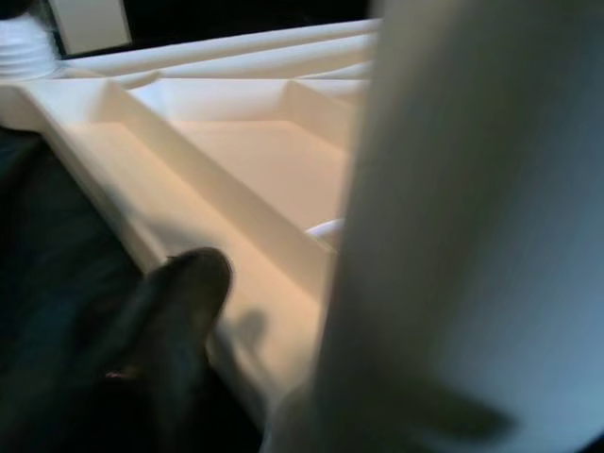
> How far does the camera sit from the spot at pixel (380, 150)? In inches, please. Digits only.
2.8
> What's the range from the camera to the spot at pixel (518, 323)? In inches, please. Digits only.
2.5
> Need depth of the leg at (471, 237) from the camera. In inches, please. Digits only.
2.5
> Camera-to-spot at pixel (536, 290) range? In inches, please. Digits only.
2.4
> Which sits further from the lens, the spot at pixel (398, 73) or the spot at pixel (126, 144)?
spot at pixel (126, 144)
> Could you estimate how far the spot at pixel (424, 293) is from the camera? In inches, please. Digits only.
2.8
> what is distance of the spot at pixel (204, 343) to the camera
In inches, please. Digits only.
3.1
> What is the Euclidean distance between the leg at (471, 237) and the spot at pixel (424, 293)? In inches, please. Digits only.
0.6
